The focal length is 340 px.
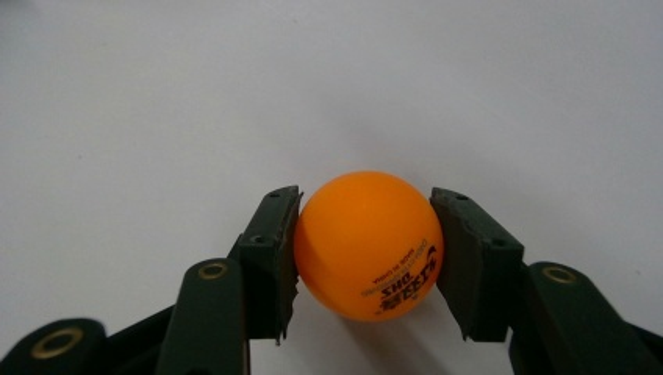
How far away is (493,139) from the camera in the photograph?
143mm

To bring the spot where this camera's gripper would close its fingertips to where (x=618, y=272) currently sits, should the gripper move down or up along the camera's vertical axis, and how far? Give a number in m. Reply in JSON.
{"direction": "down", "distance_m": 0.021}

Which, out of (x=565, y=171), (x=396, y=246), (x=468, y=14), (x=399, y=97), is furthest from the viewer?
(x=468, y=14)

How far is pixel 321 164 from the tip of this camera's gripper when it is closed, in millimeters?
37

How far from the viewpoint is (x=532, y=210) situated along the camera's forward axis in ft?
0.420

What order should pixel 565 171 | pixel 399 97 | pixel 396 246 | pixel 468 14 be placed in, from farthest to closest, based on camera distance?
pixel 468 14
pixel 399 97
pixel 565 171
pixel 396 246

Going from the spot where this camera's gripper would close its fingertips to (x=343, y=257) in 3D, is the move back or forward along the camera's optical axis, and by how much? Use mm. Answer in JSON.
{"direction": "back", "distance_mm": 47}

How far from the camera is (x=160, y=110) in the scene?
16.0 centimetres

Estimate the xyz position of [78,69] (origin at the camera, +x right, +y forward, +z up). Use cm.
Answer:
(-13.0, 17.5, 6.2)

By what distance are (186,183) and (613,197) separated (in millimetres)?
169

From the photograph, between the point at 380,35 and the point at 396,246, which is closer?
the point at 396,246

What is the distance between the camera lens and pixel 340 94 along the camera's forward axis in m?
0.158

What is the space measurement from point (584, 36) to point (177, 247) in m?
0.211

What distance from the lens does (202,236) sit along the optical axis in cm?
13.0

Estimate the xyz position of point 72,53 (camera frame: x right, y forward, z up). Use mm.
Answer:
(-138, 180, 72)

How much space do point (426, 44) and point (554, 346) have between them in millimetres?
153

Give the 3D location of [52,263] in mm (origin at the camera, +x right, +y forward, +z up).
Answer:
(-106, 129, -29)

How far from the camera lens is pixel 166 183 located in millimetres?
142

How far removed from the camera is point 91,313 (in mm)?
120

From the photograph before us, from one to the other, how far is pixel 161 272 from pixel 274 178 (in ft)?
0.180

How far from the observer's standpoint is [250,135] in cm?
15.0

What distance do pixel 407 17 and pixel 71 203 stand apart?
0.182m

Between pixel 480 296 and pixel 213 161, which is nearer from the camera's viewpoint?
pixel 480 296

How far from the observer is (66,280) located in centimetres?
12.5

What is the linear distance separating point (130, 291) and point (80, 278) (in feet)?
0.069

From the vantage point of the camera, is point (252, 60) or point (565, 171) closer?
point (565, 171)

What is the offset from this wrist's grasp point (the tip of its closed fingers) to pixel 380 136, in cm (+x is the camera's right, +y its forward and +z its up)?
(1.3, 3.4, 3.1)
